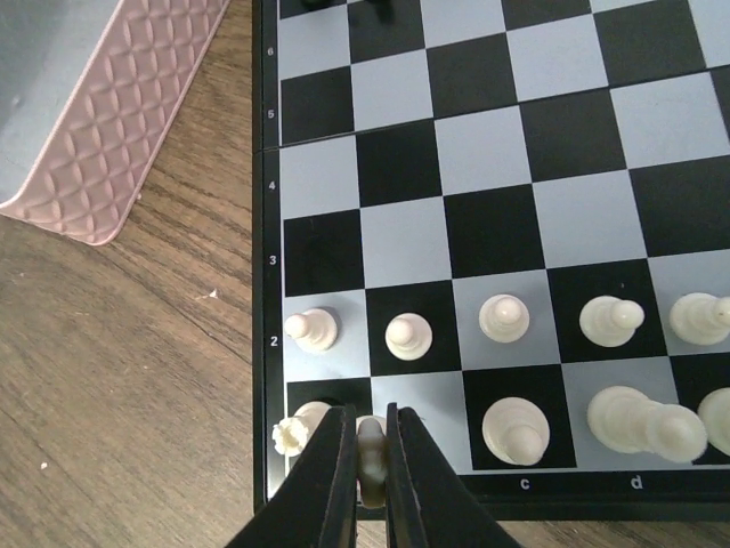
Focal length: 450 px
Estimate depth: point x=383, y=373. (Unit: meters)

~0.154m

Estimate depth: point x=147, y=169. (Unit: meters)

~0.215m

Estimate depth: point x=229, y=66. (Unit: meters)

~0.220m

Estimate depth: point x=372, y=325. (Unit: meters)

~0.159m

Estimate depth: point x=63, y=80. (Unit: meters)

~0.241m

Estimate depth: point x=89, y=212. (Unit: meters)

~0.194m

Between point x=89, y=212 and point x=147, y=169, how far is it? (Unit: meters)

~0.035m

